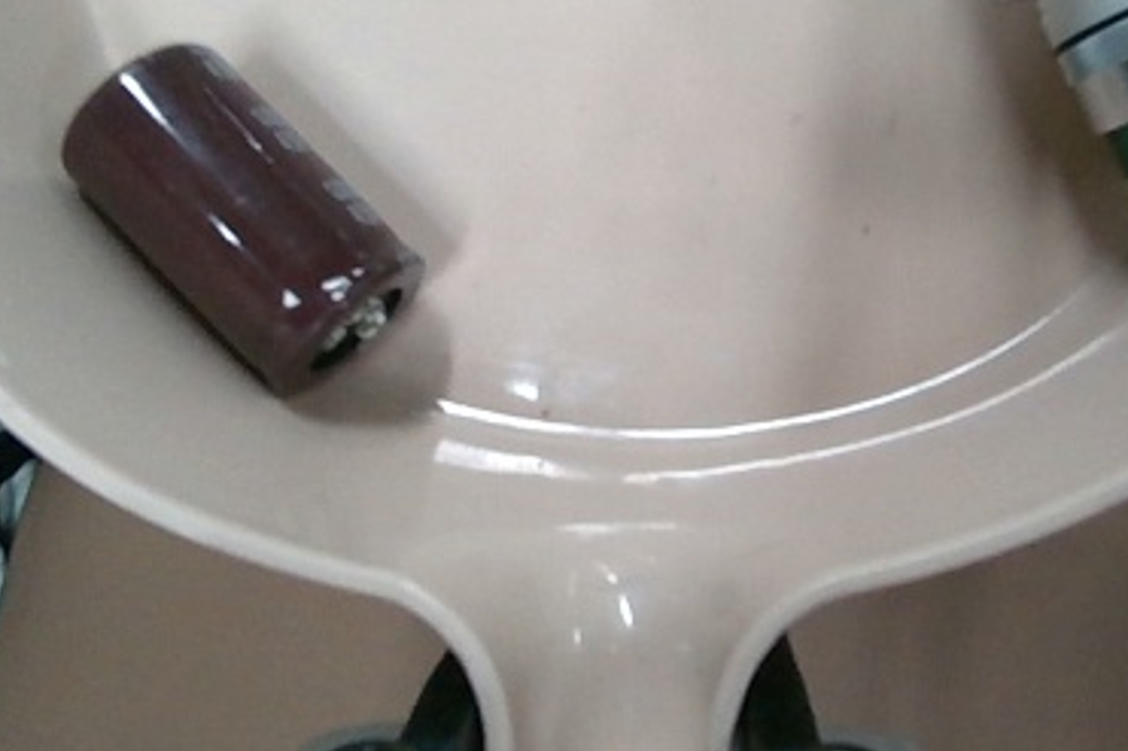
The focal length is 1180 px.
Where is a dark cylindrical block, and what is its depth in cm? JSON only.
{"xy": [177, 150], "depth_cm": 19.1}
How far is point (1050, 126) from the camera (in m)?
0.195
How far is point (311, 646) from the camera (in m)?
0.426
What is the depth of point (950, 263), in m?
0.195
